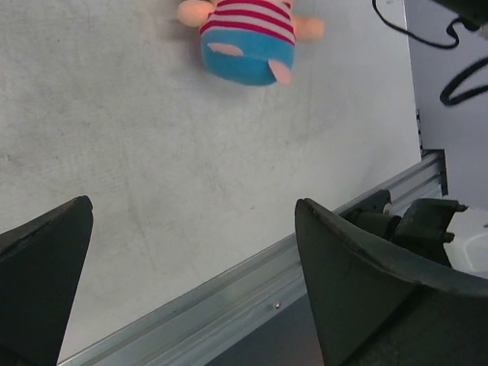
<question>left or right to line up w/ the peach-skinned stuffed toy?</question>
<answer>Right</answer>
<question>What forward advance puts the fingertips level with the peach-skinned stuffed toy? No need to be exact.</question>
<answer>21 cm</answer>
